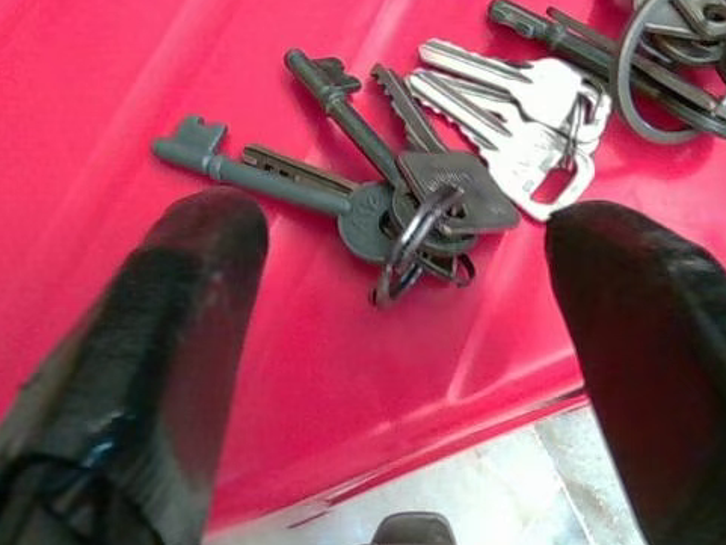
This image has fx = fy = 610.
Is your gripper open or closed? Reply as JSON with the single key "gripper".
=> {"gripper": "open"}
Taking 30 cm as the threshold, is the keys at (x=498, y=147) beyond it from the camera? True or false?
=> false
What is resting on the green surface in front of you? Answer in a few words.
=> The surface is pinkish-red; keys rest there.
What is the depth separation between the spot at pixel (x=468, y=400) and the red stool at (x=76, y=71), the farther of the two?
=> 2.9 cm
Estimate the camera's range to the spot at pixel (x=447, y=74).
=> 14.1 cm
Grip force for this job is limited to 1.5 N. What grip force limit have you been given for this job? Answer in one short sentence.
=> My grip force is limited to 1.5 N.
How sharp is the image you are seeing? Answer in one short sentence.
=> The image is somewhat soft and grainy, but the main objects are still recognizable.
